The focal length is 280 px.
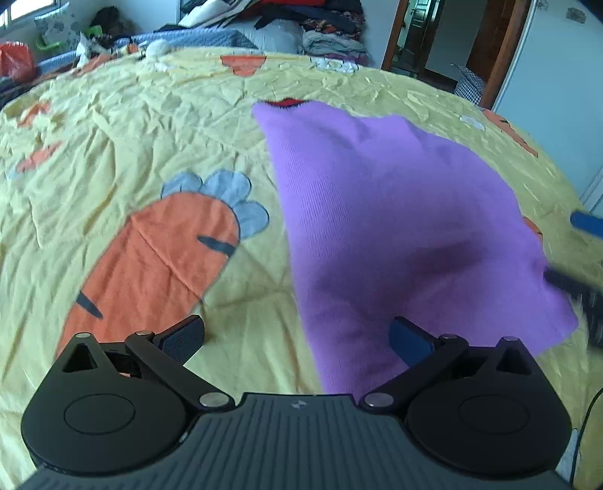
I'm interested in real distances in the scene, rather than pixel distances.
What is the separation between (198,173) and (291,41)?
1727 mm

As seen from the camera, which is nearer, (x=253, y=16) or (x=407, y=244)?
(x=407, y=244)

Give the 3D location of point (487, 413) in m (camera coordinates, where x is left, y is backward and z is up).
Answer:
(-0.045, -0.047, -0.038)

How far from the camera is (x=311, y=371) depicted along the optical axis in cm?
14.2

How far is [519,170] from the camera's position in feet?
1.09

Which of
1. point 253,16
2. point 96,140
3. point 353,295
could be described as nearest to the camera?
point 353,295

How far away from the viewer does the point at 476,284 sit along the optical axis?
0.17 metres

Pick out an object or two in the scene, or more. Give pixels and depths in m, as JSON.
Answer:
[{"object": "yellow carrot-print bedspread", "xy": [132, 132], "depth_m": 0.260}, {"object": "purple knit garment", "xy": [396, 210], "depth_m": 0.188}]

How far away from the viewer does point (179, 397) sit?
0.06 m

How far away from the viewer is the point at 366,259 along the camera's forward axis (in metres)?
0.17

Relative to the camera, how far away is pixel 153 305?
0.15 meters

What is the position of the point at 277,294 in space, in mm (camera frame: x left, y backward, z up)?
(12, -169, -25)

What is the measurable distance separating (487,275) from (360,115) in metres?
0.26

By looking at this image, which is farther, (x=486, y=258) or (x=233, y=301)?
(x=486, y=258)

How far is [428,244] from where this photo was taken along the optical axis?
0.590ft

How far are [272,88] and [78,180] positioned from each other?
0.29 m

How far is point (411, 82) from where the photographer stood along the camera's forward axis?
1.587ft

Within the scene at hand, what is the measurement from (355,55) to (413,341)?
6.785 ft
